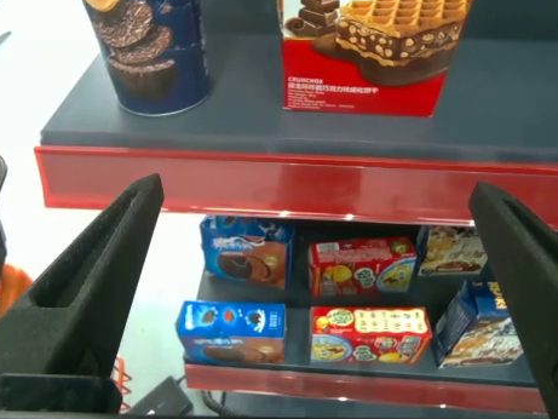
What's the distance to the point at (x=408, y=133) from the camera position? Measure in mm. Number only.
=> 245
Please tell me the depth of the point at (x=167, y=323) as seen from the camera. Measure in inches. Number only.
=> 45.8
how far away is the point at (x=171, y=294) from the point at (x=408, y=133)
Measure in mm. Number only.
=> 1111
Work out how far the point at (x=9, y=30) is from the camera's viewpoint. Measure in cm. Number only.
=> 236.5
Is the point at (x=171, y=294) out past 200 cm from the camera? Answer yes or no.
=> No.
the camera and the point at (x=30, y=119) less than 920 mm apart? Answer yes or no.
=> No.
